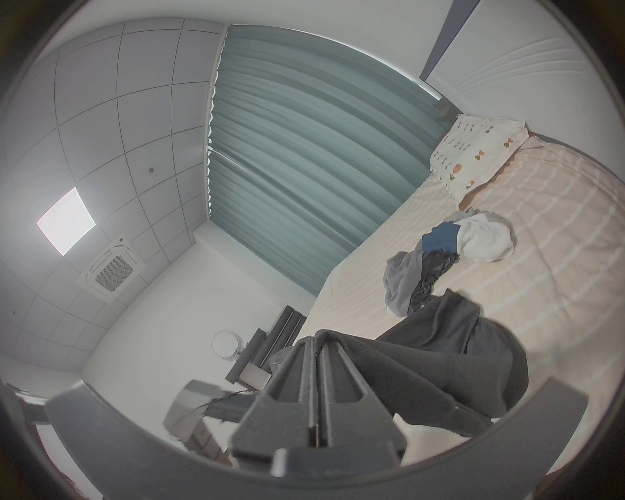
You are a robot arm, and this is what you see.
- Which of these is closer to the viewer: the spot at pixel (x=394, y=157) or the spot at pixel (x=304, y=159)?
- The spot at pixel (x=394, y=157), by the look of it.
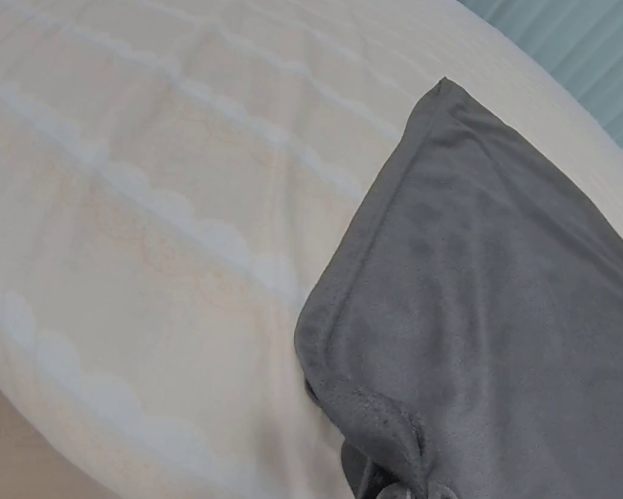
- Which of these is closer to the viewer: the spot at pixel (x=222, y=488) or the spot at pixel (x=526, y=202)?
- The spot at pixel (x=222, y=488), by the look of it.
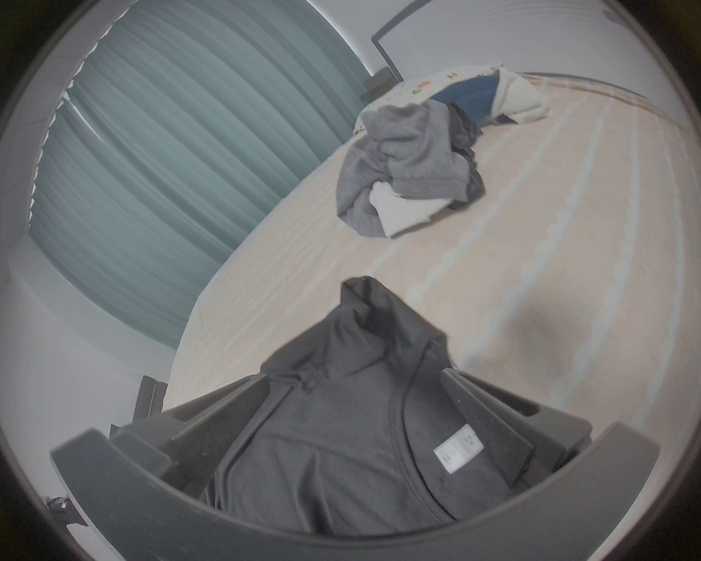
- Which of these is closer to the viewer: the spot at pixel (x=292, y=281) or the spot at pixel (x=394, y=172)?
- The spot at pixel (x=394, y=172), by the look of it.
